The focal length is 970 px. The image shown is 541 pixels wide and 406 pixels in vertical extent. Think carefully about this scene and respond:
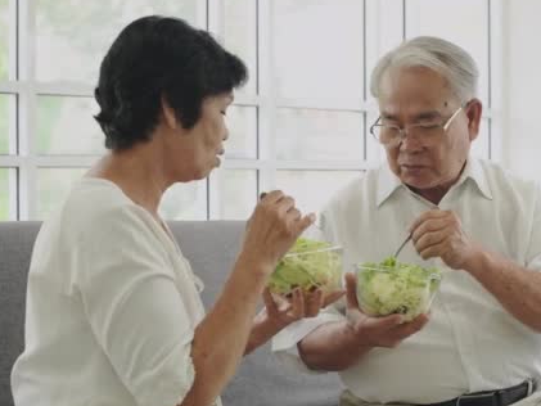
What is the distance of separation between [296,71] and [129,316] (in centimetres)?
246

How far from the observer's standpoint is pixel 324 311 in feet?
7.32

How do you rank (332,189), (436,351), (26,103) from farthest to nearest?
(332,189) → (26,103) → (436,351)

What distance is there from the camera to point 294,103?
3.78 metres

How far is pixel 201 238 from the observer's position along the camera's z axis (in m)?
2.84

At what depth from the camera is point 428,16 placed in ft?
14.6

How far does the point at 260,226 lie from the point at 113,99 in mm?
342

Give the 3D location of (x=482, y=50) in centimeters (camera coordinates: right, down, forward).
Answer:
(102, -73, 464)

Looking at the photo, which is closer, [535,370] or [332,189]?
[535,370]

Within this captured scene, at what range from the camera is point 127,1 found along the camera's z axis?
3368 mm

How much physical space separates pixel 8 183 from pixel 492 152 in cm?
243

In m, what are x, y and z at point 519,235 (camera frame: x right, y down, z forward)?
(0.58, 0.08, 2.25)

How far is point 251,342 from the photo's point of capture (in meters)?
1.90

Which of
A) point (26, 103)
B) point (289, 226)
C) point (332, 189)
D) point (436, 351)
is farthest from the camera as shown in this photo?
point (332, 189)

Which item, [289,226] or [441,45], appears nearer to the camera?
[289,226]

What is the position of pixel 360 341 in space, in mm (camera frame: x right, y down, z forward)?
(186, 286, 2007)

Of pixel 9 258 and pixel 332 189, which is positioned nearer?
pixel 9 258

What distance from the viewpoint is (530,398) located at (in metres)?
2.17

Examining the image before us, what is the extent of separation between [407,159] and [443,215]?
0.25 m

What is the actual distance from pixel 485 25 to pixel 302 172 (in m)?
1.42

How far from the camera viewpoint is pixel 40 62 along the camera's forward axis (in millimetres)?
3149

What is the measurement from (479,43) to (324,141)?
1.19m

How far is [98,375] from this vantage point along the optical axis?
1572 mm
